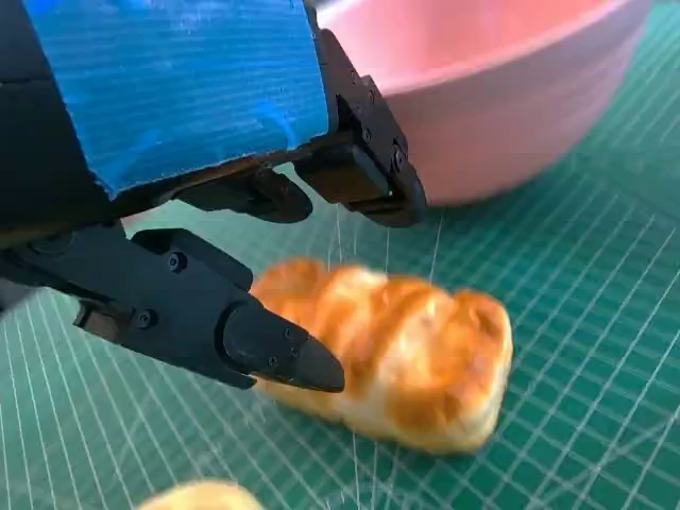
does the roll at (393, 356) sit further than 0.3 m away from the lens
no
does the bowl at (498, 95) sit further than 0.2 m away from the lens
no
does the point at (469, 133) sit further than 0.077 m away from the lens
yes
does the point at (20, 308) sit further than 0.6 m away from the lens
no
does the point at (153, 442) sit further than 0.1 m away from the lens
yes
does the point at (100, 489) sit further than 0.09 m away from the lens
yes
